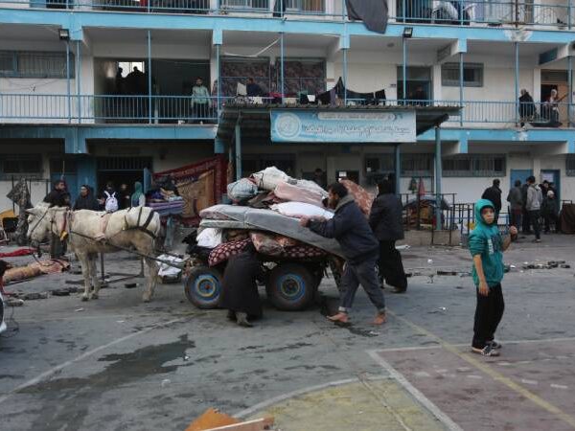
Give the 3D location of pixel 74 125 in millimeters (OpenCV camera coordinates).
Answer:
(-6904, -2901, 17763)

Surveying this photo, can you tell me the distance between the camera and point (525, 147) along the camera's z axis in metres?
22.4

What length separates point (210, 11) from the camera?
61.6ft

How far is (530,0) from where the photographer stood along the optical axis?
23.0m

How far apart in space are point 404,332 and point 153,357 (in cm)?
301

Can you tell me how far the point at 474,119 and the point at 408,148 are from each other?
2.90 metres

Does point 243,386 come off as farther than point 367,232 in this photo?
No

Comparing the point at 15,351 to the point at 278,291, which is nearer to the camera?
the point at 15,351

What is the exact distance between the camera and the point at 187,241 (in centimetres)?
845

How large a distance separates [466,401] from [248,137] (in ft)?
44.9

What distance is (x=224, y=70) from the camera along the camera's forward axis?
20.4 meters

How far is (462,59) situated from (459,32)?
992mm

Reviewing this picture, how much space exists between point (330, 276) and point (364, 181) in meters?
11.2

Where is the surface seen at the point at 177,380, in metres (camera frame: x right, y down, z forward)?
(-1.03, 1.55, 5.17)

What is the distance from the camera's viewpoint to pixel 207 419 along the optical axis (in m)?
3.85

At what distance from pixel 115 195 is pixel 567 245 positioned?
13.9 m

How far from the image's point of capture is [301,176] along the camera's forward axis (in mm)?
20739

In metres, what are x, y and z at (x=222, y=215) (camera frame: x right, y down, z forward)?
(-0.90, -0.01, 7.72)

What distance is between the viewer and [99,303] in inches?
345

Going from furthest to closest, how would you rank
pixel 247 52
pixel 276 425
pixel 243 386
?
pixel 247 52 > pixel 243 386 > pixel 276 425

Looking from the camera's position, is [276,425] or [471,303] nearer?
[276,425]

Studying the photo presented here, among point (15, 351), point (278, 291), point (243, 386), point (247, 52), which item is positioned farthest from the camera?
point (247, 52)

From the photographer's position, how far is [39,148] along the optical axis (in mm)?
19109
